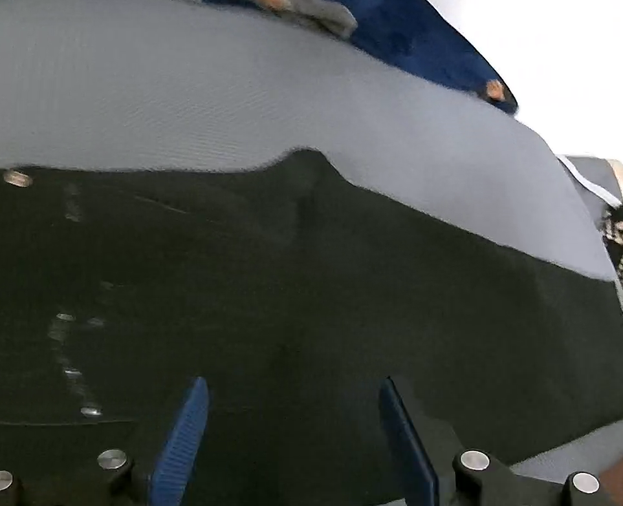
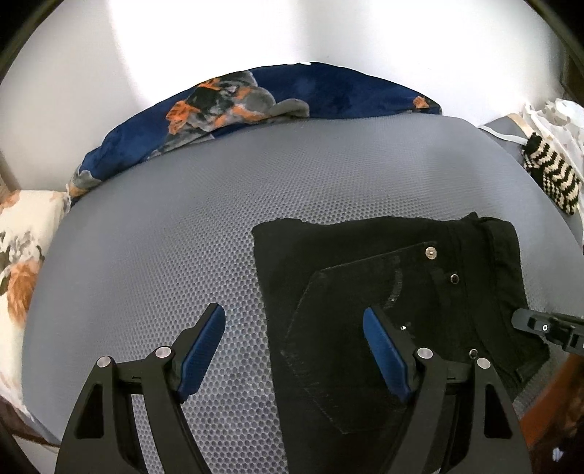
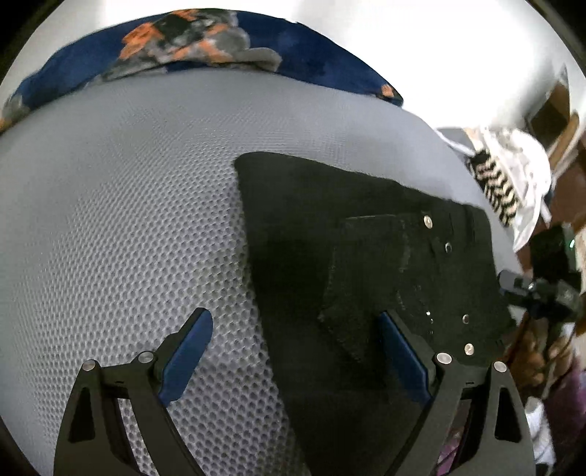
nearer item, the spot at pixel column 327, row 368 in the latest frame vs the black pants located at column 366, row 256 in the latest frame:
spot at pixel column 327, row 368 in the latest frame
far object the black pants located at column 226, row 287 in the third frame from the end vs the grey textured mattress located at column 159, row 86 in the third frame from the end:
grey textured mattress
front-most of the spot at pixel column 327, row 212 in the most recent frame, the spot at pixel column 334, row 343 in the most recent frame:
spot at pixel column 334, row 343 in the most recent frame
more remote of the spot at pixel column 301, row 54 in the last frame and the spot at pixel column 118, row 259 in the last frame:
spot at pixel column 301, row 54 in the last frame
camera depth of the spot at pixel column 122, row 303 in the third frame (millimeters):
110
